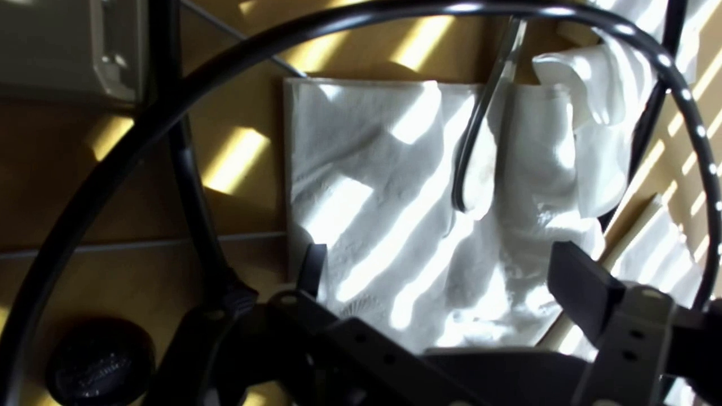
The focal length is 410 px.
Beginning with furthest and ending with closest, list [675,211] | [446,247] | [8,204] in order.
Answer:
[675,211] → [446,247] → [8,204]

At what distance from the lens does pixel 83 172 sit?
128 mm

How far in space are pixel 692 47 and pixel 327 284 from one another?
221 mm

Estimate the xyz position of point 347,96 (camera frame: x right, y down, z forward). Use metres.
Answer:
(-0.006, -0.040, 0.152)

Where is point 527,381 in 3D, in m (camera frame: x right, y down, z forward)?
(0.034, 0.037, 0.087)

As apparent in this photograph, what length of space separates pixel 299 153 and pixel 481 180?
85 mm

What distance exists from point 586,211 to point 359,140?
108mm

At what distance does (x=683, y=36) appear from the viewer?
0.205m

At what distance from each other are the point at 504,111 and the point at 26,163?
17.5 cm

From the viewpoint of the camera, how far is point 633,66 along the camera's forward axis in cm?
16.5

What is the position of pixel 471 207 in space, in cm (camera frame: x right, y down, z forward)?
(4.9, 0.1, 18.8)

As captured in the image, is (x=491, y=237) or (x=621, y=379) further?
(x=491, y=237)

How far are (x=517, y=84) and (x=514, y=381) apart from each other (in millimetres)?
132

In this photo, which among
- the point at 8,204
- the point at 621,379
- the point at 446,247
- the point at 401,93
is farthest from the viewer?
the point at 446,247

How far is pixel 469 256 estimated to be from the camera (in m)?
0.194

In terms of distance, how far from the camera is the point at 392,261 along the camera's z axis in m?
0.176

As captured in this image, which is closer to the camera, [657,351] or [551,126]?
[657,351]

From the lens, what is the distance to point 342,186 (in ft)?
0.523

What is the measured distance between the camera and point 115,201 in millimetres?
133

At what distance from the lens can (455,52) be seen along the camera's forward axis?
0.167 m

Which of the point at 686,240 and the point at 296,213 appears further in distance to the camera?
the point at 686,240

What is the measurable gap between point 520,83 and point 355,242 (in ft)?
0.326

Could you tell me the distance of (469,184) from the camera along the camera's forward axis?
18.5 cm
